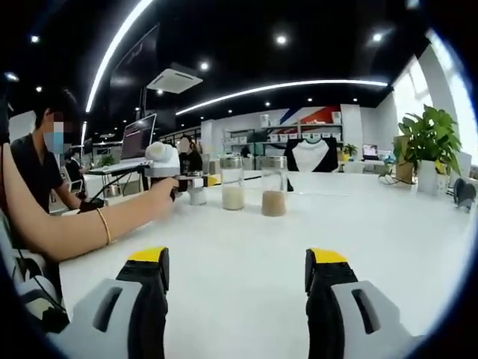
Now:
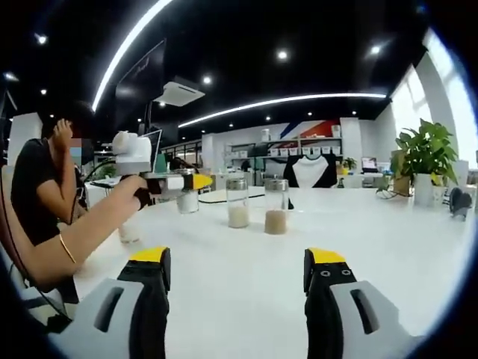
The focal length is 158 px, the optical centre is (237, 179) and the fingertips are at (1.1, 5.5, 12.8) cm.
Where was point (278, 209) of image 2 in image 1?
[276, 190]
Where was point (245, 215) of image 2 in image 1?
[240, 197]
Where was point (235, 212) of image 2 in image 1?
[230, 193]
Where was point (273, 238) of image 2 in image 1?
[271, 220]
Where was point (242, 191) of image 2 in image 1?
[236, 170]
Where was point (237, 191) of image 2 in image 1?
[231, 170]
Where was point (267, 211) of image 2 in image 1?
[264, 192]
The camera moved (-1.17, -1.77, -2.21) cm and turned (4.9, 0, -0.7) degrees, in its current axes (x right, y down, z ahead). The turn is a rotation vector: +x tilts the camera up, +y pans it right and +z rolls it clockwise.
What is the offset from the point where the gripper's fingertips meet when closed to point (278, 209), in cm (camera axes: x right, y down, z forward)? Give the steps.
Match in image 1: (276, 190)
Lens distortion: small
Corrected for the turn = (276, 190) rotated by (-4.9, 0, 0.7) degrees = (276, 204)
Disparity in y = 204 - 209 = -5 px, too small to triangulate
Estimated depth: about 33.1 cm
Right of the camera: about 9.1 cm
Down from the camera: about 6.7 cm
Offset = (right, down, depth) - fingertips = (9.1, 6.7, 33.1) - (1.1, 5.5, 12.8) = (8.0, 1.2, 20.3) cm
Between the fingers? no
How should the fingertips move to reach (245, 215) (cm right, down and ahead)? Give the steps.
Match in image 1: (240, 197)
Lens distortion: small
Corrected for the turn = (240, 197) rotated by (-4.9, 0, 0.7) degrees = (240, 211)
Disparity in x = 240 - 245 = -5 px, too small to triangulate
Estimated depth: about 38.7 cm
Right of the camera: about 2.0 cm
Down from the camera: about 9.1 cm
Offset = (right, down, depth) - fingertips = (2.0, 9.1, 38.7) - (1.1, 5.5, 12.8) = (0.9, 3.6, 25.9) cm
Between the fingers? no
